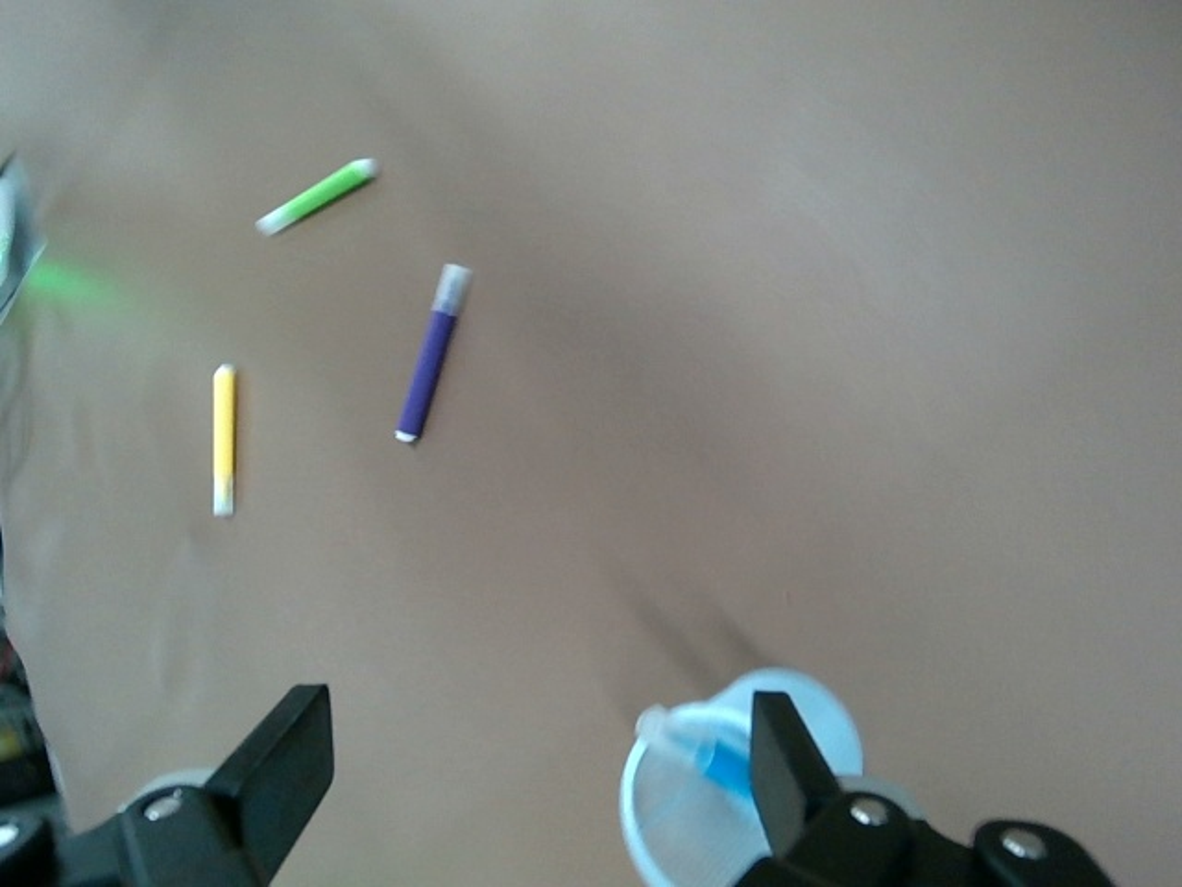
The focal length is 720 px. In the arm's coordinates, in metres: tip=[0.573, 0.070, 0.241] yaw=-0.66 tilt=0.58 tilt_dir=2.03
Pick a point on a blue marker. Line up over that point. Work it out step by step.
Blue marker: at (453, 281)
Where the gripper would land: (810, 608)
Error right in the image ≈ -0.239 m
Error up in the image ≈ 0.221 m
Image right, in the arm's axes = (cos(yaw), sin(yaw)) = (cos(-0.66), sin(-0.66)) = (0.790, -0.613)
Image up, in the arm's axes = (-sin(yaw), cos(yaw)) = (0.613, 0.790)
Move = error right × image right + error up × image up = -0.239 × (0.790, -0.613) + 0.221 × (0.613, 0.790) = (-0.053, 0.321) m
Goal = tip + move = (0.573, 0.070) + (-0.053, 0.321) = (0.520, 0.391) m
Length of the move = √((-0.053)² + 0.321²) = 0.325 m
Already lined up (within 0.02 m)? 0.325 ≥ 0.02, so no
